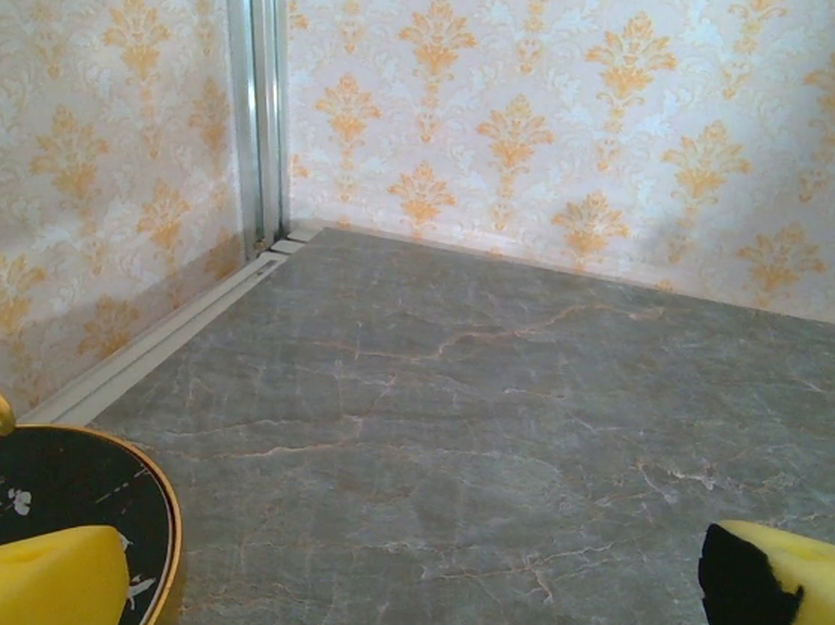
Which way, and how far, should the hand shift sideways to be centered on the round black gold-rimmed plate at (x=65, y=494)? left: 5.2 in
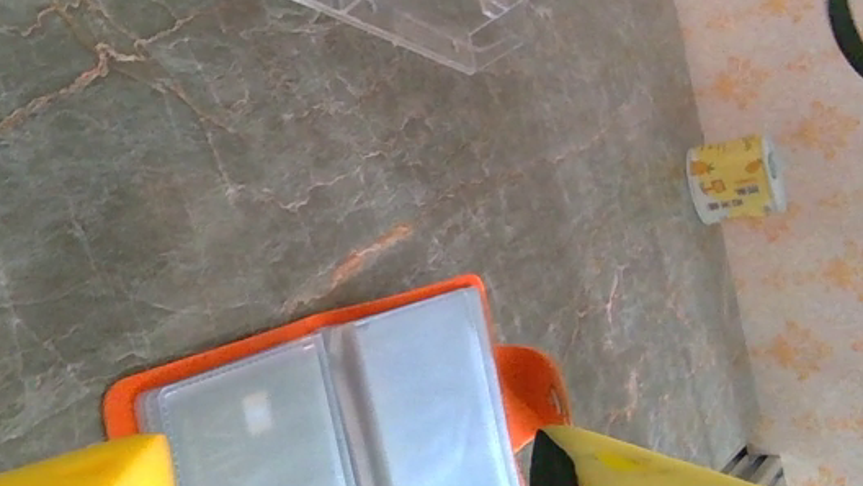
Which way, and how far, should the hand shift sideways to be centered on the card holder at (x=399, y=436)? right: 0.6 in
